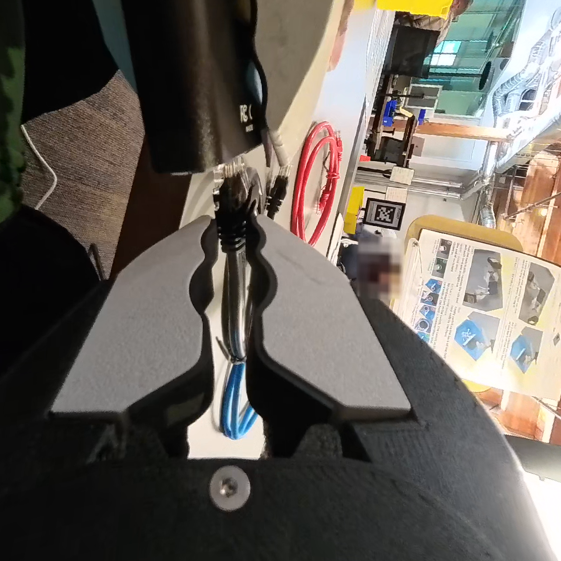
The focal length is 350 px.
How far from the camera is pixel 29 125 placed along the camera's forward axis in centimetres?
85.9

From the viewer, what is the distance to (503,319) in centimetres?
80.8

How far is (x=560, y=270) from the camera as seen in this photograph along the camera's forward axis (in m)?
0.850

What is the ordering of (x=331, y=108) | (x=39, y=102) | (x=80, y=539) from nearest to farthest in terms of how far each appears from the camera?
(x=80, y=539) → (x=39, y=102) → (x=331, y=108)

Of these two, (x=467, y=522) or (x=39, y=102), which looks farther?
(x=39, y=102)

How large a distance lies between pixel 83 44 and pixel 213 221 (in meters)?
0.333

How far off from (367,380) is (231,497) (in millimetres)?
33

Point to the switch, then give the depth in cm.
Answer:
(185, 60), 7.6 cm

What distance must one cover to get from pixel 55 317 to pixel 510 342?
845 millimetres

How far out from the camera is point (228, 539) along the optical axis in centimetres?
4.8

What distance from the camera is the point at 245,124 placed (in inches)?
4.04

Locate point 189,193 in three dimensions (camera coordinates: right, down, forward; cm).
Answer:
(-4.4, -4.2, 15.8)

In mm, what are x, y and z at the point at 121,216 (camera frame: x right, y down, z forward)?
(-654, -266, 1340)

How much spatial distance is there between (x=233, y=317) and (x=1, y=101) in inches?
5.71

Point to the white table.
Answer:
[353,142]

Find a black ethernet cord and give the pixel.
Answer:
(233, 215)

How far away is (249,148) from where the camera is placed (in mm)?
108

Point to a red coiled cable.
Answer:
(315, 183)

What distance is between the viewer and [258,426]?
471mm

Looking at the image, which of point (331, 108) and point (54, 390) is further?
point (331, 108)

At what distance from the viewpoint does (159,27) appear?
0.235 feet
